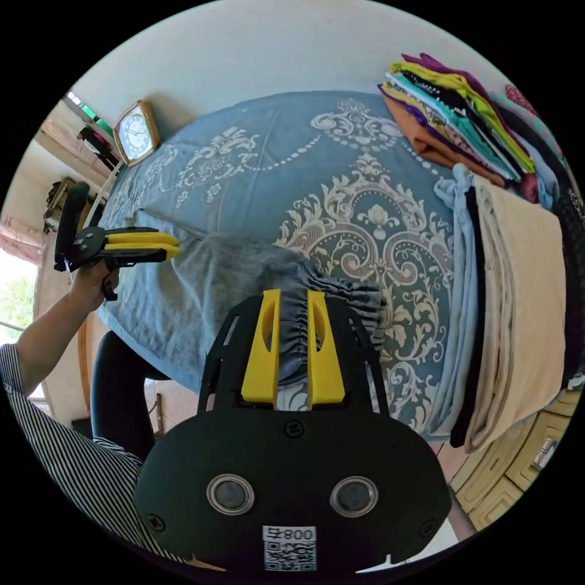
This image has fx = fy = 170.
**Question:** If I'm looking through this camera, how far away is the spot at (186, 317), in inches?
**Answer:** 10.8 in.

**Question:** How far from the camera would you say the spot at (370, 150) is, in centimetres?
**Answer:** 28.4 cm.

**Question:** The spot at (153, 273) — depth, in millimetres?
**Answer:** 320 mm.

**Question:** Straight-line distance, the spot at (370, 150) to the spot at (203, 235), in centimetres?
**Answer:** 42.0 cm.

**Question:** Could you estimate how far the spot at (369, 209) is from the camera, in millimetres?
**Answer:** 260 mm.

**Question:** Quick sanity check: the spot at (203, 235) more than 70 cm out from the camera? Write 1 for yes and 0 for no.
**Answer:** 0

